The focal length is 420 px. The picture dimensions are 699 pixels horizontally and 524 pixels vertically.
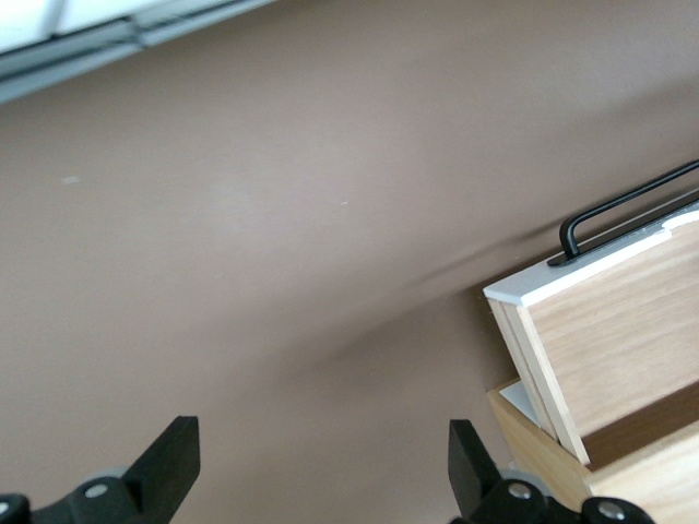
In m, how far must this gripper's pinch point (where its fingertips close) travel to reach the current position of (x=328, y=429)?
0.394

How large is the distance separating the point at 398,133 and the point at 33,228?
0.432 meters

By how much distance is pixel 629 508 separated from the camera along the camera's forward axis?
9.5cm

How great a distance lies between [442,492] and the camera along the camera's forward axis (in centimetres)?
55.2

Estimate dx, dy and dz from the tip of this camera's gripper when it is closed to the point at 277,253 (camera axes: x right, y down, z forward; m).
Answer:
(-0.079, -0.078, 0.340)

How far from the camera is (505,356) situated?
0.547m

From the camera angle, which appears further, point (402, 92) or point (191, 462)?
point (402, 92)

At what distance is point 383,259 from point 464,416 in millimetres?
232

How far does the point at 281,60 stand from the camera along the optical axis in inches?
19.34

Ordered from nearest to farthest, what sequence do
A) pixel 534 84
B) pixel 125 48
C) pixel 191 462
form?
pixel 191 462 → pixel 125 48 → pixel 534 84

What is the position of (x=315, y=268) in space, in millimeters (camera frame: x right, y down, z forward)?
(-45, 1, 510)

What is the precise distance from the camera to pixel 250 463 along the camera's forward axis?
523 millimetres

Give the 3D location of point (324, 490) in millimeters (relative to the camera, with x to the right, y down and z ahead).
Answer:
(-36, 286, 537)

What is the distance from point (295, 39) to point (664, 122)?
0.485 metres

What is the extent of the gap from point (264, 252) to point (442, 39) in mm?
333

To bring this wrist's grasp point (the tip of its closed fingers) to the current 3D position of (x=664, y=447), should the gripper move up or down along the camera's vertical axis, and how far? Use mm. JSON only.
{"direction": "down", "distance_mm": 99}

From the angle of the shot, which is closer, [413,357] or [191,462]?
[191,462]

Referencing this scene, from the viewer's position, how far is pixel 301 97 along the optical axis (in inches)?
19.48

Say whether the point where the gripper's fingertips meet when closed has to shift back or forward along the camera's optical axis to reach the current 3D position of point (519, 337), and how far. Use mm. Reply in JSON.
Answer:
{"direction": "forward", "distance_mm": 265}

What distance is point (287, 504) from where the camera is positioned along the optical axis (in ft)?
1.748

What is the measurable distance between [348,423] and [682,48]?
645 millimetres

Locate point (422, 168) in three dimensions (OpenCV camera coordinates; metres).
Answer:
(0.084, -0.119, 0.514)

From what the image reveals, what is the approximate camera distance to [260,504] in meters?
0.528

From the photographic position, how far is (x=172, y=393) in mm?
505

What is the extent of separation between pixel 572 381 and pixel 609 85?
37.9cm

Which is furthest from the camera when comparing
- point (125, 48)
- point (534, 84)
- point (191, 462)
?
point (534, 84)

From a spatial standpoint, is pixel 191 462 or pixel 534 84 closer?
pixel 191 462
